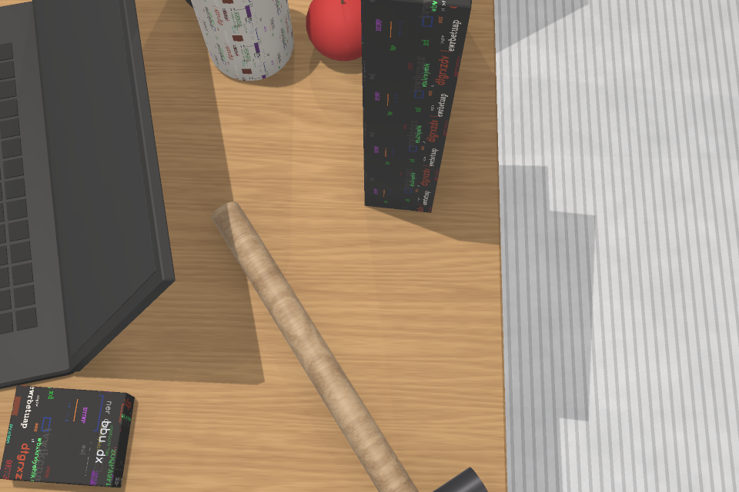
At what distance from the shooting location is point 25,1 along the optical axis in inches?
30.77

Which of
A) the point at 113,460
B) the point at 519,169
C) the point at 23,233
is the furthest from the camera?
the point at 519,169

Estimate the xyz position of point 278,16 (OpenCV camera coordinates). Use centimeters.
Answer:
(-7.4, -18.6, 68.6)

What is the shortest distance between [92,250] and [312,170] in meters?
0.202

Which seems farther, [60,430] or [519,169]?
[519,169]

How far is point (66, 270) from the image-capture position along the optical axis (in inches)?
26.35

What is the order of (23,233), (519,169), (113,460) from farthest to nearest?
(519,169) > (23,233) > (113,460)

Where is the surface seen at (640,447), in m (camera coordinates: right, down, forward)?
(0.407, 0.303, 1.279)

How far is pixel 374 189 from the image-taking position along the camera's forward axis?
2.232 ft

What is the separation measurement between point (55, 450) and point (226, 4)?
0.357 m

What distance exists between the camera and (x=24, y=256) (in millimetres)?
691

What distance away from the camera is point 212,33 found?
689mm

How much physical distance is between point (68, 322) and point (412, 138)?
1.005ft

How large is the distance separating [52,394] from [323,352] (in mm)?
207

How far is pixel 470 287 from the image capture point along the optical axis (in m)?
0.696

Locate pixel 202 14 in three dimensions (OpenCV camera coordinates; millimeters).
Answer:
(-132, -182, 670)

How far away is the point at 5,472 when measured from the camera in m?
0.626

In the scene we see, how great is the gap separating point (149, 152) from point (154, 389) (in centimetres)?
22.5

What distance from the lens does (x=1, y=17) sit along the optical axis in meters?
0.762

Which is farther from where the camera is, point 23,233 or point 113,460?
point 23,233

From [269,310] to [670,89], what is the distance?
1.044 m

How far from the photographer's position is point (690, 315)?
1.342 m
